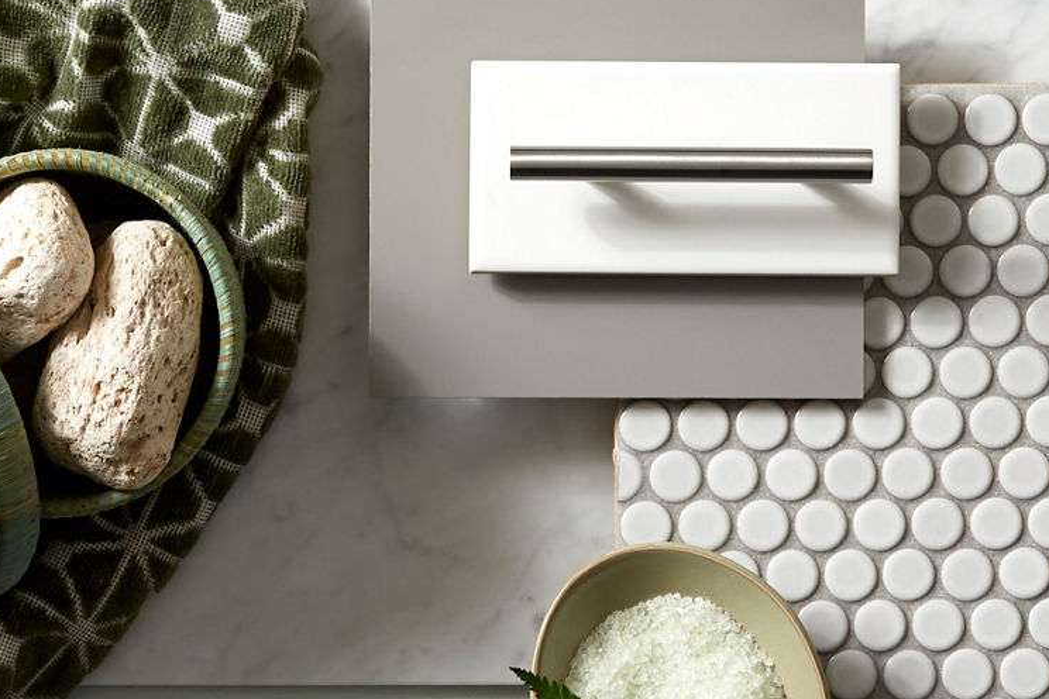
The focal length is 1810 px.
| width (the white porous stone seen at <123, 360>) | 5.0 cm |
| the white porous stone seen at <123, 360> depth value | 61.2 cm |
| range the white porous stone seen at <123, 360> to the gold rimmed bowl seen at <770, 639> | 25.9 cm |
